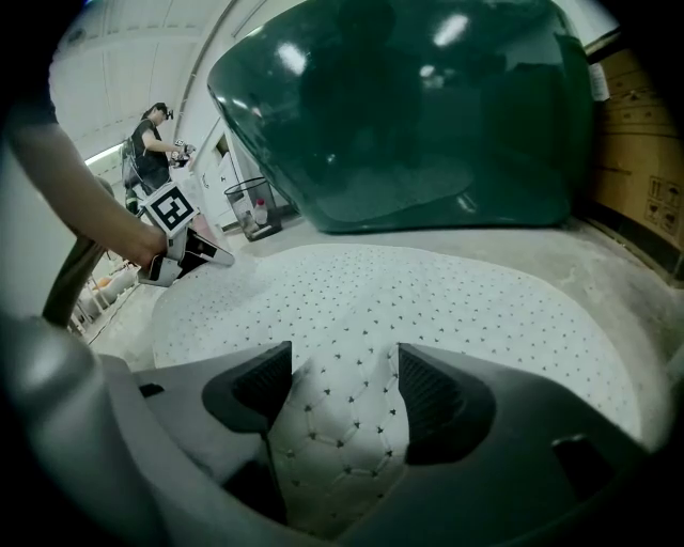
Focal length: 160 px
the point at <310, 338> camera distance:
4.9 in
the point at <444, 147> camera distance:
8.8 in
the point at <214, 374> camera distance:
1.8 in
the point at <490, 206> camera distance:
9.9 in
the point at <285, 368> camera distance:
3.4 in
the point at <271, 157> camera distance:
14.1 in
